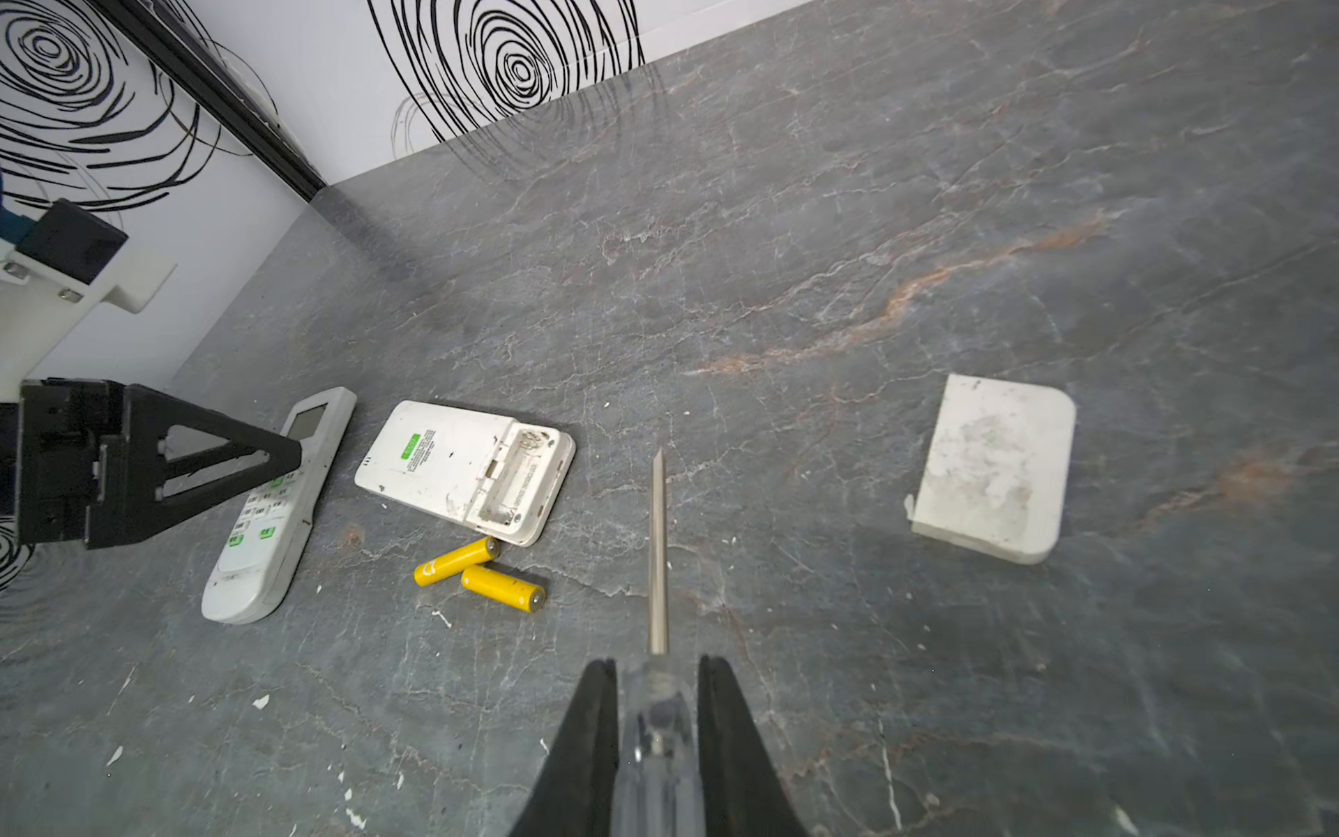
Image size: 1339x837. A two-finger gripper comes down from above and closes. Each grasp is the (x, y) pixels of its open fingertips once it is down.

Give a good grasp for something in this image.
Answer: [[895, 446], [1110, 495]]

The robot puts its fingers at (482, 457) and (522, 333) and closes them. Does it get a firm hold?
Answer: No

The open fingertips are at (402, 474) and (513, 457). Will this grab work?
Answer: No

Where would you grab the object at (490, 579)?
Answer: [[436, 543], [504, 407]]

